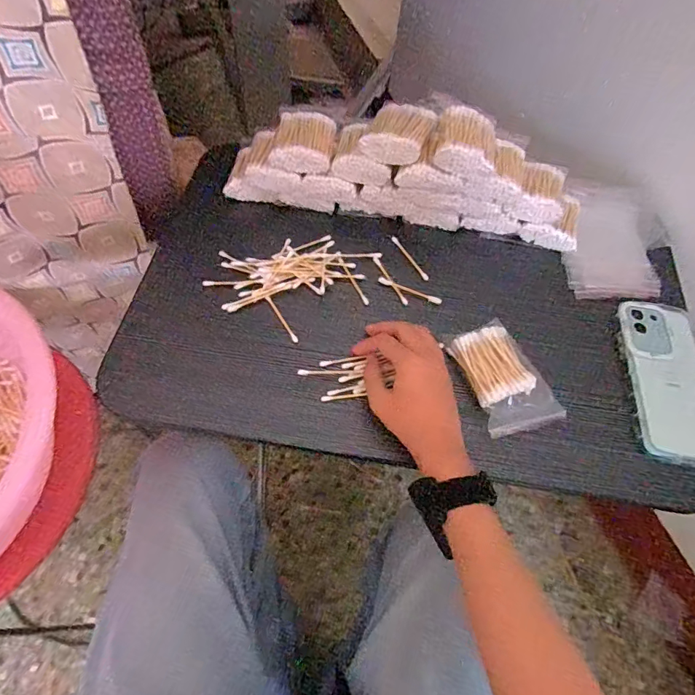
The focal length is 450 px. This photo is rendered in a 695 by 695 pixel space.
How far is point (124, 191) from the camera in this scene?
0.52 meters

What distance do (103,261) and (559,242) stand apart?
0.56 m

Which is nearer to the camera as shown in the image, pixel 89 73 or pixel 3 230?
pixel 89 73

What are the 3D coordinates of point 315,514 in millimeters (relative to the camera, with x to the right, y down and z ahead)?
(-59, 312, 840)

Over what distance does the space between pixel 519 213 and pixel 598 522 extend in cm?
61.4

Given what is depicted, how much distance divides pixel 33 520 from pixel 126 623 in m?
0.13

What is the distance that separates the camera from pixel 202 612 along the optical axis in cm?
43.5

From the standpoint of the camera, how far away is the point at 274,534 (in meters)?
0.82

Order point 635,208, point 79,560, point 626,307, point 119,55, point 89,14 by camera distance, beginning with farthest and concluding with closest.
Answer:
1. point 79,560
2. point 635,208
3. point 626,307
4. point 119,55
5. point 89,14

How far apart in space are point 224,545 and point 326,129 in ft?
1.52

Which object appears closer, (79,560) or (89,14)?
(89,14)

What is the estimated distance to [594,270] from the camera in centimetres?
50.3

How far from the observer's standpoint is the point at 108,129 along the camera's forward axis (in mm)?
461

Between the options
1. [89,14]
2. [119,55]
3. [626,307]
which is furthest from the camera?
[626,307]

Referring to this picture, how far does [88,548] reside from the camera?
79.5 cm

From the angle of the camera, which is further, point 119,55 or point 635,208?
point 635,208

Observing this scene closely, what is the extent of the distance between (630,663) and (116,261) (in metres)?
0.99

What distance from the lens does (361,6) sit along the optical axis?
4.706ft

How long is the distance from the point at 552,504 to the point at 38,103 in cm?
94.5

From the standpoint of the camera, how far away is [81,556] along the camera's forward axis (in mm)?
787

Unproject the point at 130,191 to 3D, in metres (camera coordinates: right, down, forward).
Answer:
(-0.252, -0.182, 0.524)

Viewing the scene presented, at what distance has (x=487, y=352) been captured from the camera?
1.417ft

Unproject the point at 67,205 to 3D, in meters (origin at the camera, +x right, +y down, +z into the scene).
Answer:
(-0.314, -0.159, 0.506)
